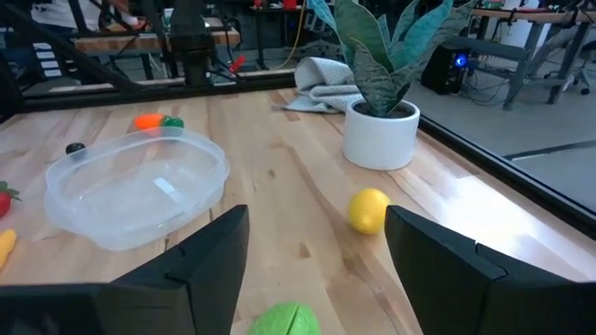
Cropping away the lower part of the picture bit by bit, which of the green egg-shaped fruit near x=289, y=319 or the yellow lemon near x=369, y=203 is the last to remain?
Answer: The yellow lemon
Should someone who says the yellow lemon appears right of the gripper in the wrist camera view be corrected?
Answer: No
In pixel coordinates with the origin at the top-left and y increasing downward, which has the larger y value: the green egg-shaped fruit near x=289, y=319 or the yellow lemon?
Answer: The green egg-shaped fruit
